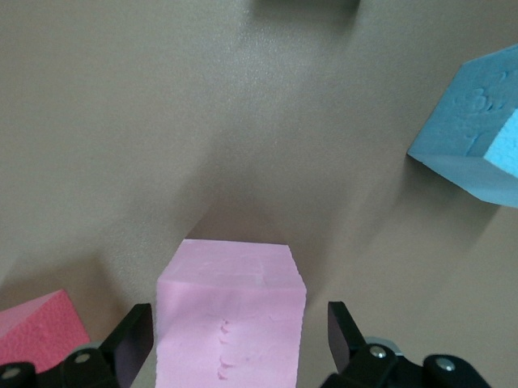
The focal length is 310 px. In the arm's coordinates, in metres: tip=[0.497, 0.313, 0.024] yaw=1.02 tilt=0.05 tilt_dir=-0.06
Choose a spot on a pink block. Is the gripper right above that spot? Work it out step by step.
Pink block: at (230, 319)
Going straight down, the gripper lands at: (240, 309)
Offset right in the picture ≈ -0.003 m
Offset up in the picture ≈ 0.012 m (measured parallel to the ground, though from here the point appears below the landing spot)
Picture right, in the arm's axes = (cos(yaw), sin(yaw)) = (cos(1.02), sin(1.02)) = (0.523, 0.852)
Picture up, in the arm's axes = (-sin(yaw), cos(yaw)) = (-0.852, 0.523)
Move = offset right × picture right + offset up × picture up = -0.003 × (0.523, 0.852) + 0.012 × (-0.852, 0.523) = (-0.012, 0.004) m
Target = tip + move = (0.497, 0.313) + (-0.012, 0.004) = (0.485, 0.317) m
Distance to move = √((-0.012)² + 0.004²) = 0.013 m
Lined up (within 0.02 m)? 0.013 < 0.02, so yes
